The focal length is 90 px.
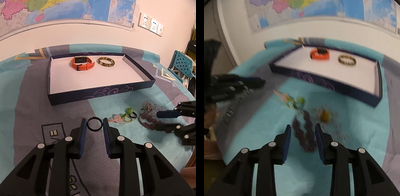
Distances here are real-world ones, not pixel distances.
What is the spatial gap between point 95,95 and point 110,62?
0.641ft

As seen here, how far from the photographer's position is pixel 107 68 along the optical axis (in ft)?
0.962

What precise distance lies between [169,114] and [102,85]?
0.581 ft

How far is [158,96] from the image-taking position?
0.804 feet

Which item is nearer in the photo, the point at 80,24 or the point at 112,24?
the point at 80,24

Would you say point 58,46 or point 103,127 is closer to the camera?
point 103,127

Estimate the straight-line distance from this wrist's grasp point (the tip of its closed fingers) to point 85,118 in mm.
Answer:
38

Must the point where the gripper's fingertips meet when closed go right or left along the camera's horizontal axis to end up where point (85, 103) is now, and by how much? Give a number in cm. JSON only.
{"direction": "left", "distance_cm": 2.0}

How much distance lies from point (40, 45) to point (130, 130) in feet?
1.349

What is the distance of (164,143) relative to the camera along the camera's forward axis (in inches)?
5.64

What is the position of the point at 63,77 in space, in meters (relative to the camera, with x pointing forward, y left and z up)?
(0.232, 0.091, 0.056)

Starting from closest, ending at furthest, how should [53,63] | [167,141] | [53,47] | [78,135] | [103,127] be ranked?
[78,135] < [103,127] < [167,141] < [53,63] < [53,47]

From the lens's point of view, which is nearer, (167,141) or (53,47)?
(167,141)

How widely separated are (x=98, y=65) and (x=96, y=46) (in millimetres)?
128

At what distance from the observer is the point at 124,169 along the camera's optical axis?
0.152 feet

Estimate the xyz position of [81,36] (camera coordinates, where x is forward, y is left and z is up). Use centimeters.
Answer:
(31.7, 6.5, 25.2)

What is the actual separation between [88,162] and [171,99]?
318 millimetres

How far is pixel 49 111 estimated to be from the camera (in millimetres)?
160

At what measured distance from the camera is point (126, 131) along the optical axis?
15.8cm

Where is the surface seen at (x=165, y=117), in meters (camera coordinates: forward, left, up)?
(0.164, -0.152, -0.044)

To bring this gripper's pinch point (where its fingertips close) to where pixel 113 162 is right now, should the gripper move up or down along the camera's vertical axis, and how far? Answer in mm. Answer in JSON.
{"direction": "down", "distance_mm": 66}

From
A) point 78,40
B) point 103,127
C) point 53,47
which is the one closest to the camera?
point 103,127

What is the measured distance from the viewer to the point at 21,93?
0.564ft

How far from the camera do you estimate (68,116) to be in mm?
162

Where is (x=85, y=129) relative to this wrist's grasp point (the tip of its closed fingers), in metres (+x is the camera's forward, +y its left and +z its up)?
(-0.030, 0.009, -0.002)

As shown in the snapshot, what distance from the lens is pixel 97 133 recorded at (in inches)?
5.88

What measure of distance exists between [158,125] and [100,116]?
116 millimetres
